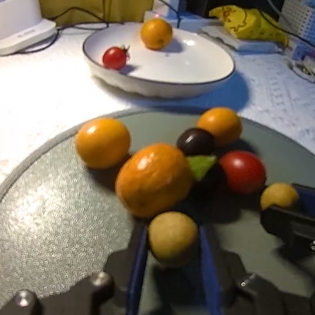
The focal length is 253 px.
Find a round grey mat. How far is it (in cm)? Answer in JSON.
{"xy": [42, 233], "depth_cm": 13.1}
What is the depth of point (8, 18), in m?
0.261
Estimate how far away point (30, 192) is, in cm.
14.7
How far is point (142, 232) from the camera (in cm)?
11.3
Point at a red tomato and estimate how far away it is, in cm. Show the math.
Position in the image: (242, 172)
Endpoints: (236, 150), (252, 193)
Apparent size = √((252 - 236)² + (193 - 150)²) = 46 px
Actual size ≈ 3.1 cm
Distance = focal length × actual size / apparent size = 253 × 3.1 / 46 = 17.1 cm
